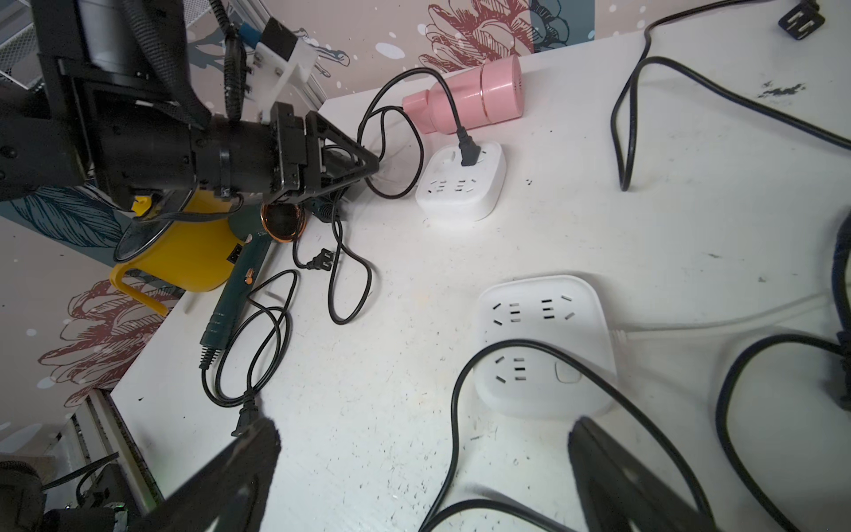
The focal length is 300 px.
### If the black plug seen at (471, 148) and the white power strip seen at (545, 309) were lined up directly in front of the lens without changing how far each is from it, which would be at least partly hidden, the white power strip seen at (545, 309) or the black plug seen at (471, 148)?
The black plug

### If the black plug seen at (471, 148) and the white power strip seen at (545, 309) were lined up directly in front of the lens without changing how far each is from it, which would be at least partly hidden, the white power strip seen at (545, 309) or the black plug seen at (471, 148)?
The black plug

